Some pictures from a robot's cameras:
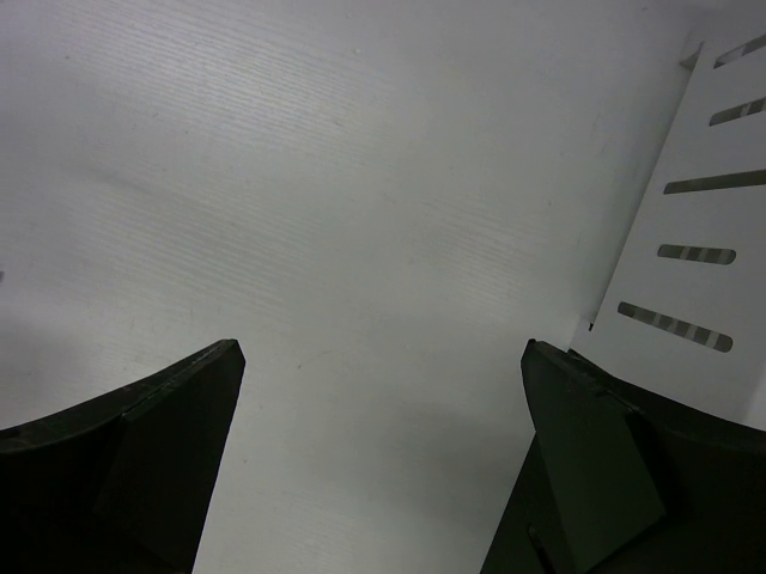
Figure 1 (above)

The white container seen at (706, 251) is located 14 cm from the end effector's fingertips.
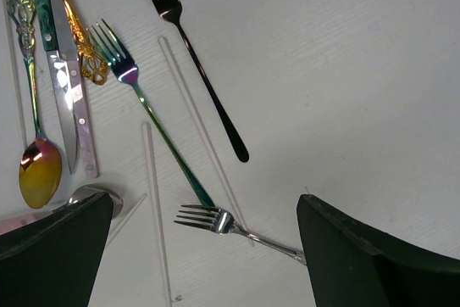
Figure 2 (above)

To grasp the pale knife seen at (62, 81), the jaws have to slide left.
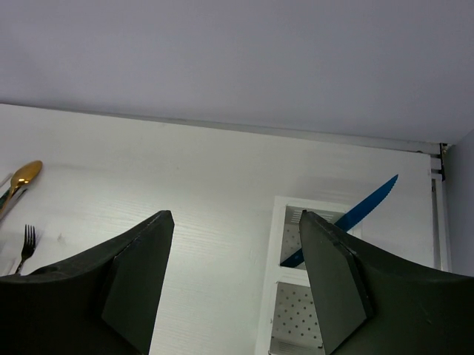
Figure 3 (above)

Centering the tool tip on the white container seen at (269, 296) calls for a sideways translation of 4 cm right.
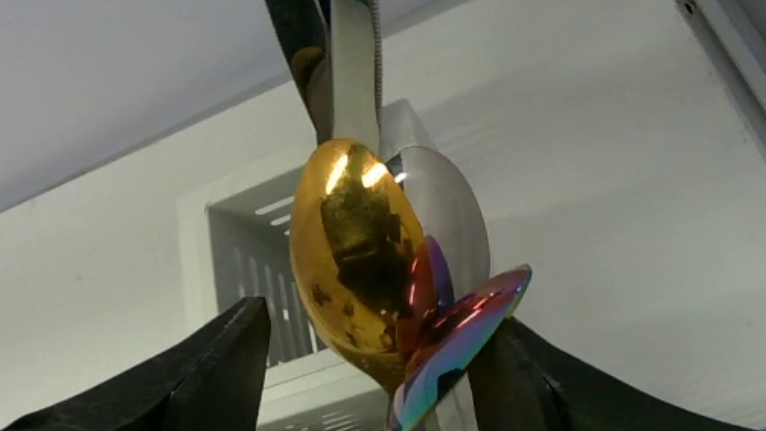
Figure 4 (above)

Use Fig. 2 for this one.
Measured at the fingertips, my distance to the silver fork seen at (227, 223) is 21 cm.
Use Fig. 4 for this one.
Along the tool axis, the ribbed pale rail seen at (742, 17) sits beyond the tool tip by 24 cm.
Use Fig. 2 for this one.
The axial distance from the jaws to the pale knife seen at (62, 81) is 18 cm.
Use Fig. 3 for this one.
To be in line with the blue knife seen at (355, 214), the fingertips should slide 14 cm right.
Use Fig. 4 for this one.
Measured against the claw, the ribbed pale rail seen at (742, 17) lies right.
